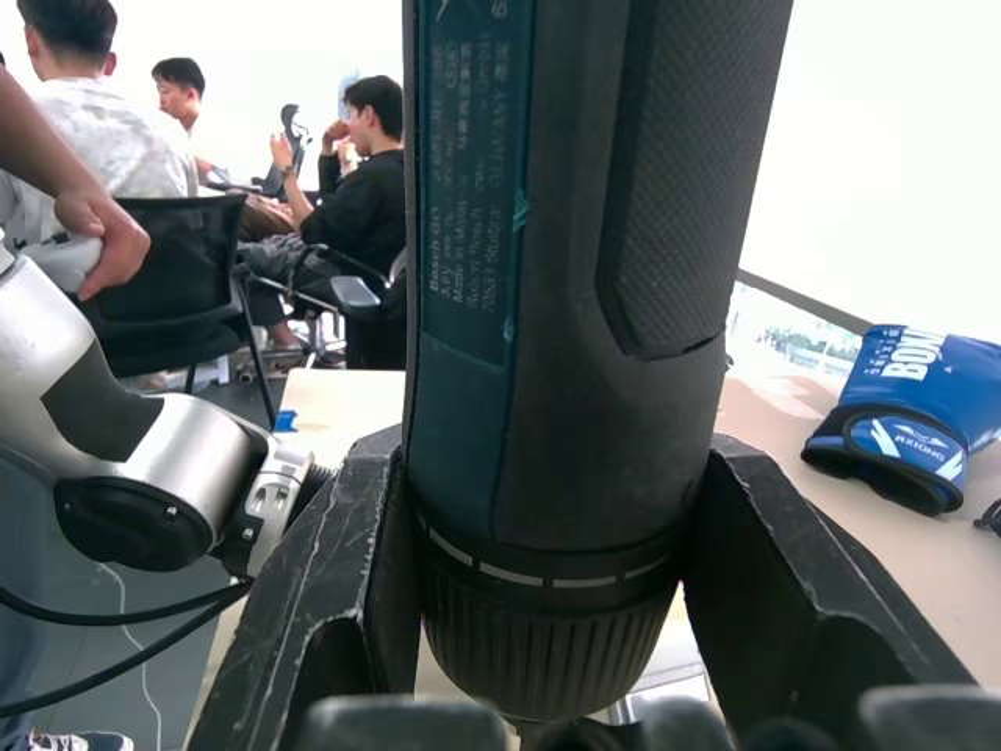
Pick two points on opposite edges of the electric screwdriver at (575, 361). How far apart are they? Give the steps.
Real span ≈ 3.4 cm
Endpoints: (410, 361), (724, 361)
Span in pixels = 724 − 410 = 314 px
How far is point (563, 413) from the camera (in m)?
0.061
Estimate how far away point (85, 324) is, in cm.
27.1
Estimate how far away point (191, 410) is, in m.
0.293
